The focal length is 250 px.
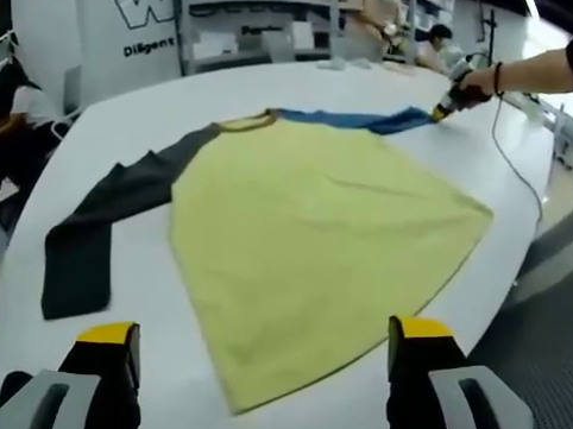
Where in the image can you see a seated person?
[13,112]

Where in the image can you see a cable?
[515,171]

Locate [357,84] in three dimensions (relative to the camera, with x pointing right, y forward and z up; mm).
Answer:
(249, 755, 434)

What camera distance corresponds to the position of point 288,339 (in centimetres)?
16.8

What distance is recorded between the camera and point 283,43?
6.168ft

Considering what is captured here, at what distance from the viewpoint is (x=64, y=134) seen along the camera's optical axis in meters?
1.193

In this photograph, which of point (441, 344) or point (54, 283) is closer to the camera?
point (441, 344)

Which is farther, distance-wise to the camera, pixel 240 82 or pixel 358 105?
pixel 240 82

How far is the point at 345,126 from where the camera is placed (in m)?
0.444

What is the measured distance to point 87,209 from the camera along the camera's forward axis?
0.254 m

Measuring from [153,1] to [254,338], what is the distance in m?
2.849

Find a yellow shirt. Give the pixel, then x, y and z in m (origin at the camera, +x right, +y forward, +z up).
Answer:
[316, 231], at (0.030, 0.249, -0.016)

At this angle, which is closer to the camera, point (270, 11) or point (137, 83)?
point (137, 83)

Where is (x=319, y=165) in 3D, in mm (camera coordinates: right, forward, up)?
(45, 339, 66)

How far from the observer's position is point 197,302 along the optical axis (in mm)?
187

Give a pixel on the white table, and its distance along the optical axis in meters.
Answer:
(114, 122), 0.521 meters

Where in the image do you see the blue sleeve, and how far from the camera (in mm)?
(352,119), 478 mm

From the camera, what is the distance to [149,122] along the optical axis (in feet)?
1.602

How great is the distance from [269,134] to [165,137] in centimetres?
19.9

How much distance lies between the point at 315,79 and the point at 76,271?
0.866 meters

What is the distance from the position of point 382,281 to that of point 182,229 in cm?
20.0

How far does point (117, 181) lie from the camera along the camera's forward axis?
0.961ft
